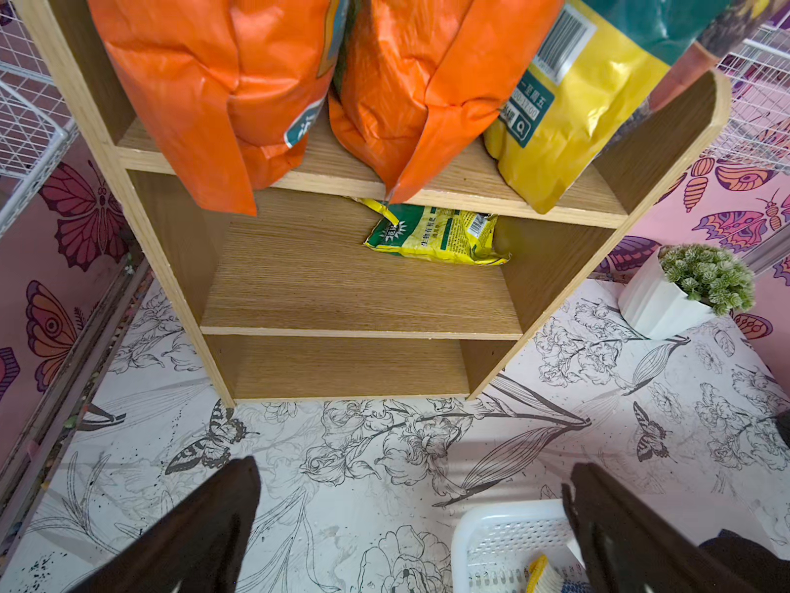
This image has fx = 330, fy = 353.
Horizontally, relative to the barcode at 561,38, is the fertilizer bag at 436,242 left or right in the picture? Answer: left
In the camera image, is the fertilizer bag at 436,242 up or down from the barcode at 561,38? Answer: down
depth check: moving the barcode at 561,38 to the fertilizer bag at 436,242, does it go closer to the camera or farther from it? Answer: farther
